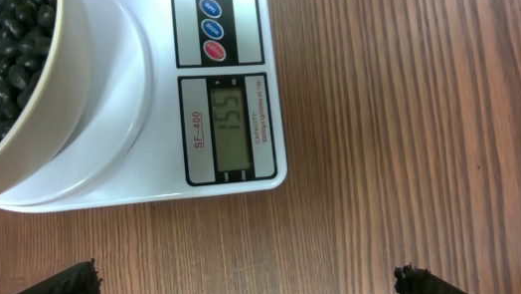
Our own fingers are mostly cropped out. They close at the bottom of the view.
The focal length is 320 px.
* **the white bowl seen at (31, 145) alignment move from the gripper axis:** left 3 inches / up 1 inch
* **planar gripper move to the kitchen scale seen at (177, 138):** left 2 inches / up 0 inches
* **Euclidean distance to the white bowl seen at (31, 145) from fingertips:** 4 inches
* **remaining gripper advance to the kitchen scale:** 4 inches
